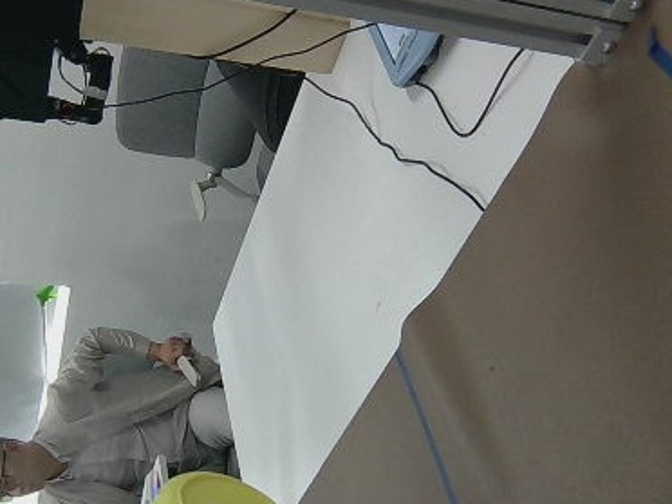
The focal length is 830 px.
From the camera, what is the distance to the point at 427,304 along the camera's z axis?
820mm

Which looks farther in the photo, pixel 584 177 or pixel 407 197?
pixel 407 197

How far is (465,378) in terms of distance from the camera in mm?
759

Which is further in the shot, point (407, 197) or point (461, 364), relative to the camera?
point (407, 197)

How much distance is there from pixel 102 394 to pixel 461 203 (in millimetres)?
1952

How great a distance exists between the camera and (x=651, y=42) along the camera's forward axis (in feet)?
1.935

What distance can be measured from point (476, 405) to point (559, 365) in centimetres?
11.4

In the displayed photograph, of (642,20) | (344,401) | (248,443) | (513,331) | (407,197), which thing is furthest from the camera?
(248,443)

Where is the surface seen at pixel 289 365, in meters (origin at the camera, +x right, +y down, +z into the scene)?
(-0.078, 0.194, 1.415)

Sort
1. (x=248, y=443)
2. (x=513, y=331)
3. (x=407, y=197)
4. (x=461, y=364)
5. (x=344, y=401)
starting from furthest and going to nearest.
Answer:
(x=248, y=443) → (x=344, y=401) → (x=407, y=197) → (x=461, y=364) → (x=513, y=331)

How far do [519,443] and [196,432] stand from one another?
2.037 metres

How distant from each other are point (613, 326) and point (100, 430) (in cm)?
223.7

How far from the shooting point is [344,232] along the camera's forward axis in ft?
4.131

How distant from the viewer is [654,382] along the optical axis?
56.5cm

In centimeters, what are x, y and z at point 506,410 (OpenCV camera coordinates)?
(14.0, 13.2, 70.3)

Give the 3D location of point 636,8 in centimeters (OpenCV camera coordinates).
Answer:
(20.0, -16.3, 59.6)

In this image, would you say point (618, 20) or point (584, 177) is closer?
point (618, 20)

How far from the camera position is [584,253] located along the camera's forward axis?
634 millimetres

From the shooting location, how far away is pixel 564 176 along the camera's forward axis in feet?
2.170

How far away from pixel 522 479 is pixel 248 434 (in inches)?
38.30

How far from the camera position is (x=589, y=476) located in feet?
2.006

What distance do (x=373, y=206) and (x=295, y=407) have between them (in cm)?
40.0

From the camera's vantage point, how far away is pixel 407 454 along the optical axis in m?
0.844
